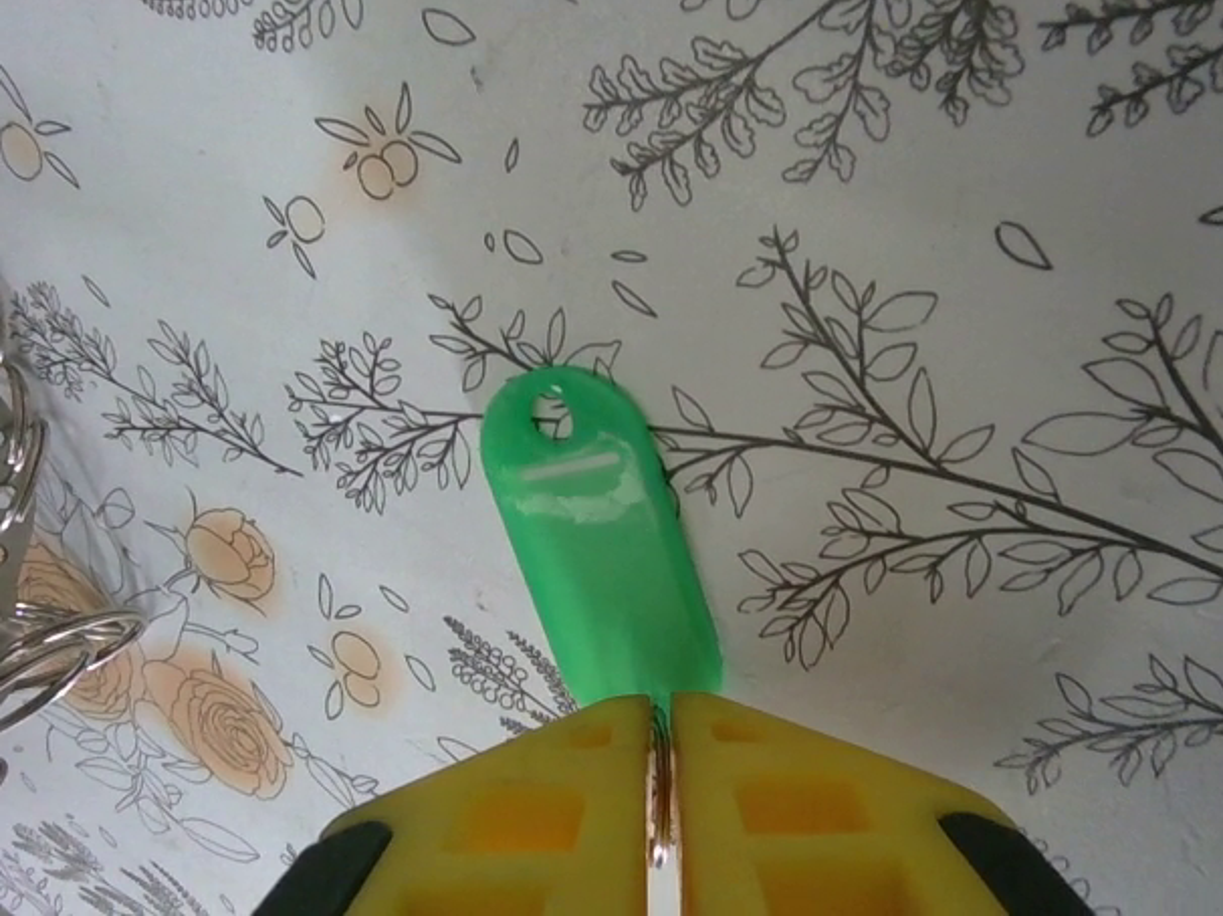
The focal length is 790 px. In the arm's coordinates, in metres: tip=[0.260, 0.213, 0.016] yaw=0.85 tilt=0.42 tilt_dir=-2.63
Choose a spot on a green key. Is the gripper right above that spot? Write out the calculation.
Green key: at (596, 553)
Spot straight below the gripper: (679, 702)
Gap right in the image ≈ -0.009 m
Gap up in the image ≈ 0.020 m
Image right, in the arm's axes = (cos(yaw), sin(yaw)) = (cos(0.85), sin(0.85)) = (0.660, 0.751)
Image up, in the arm's axes = (-sin(yaw), cos(yaw)) = (-0.751, 0.660)
Move = gap right · image right + gap up · image up = -0.009 · (0.660, 0.751) + 0.020 · (-0.751, 0.660) = (-0.021, 0.006) m
Goal = tip + move = (0.260, 0.213) + (-0.021, 0.006) = (0.239, 0.219) m
Length of the move = √((-0.021)² + 0.006²) = 0.022 m
Lined up (within 0.02 m)? 0.022 ≥ 0.02, so no
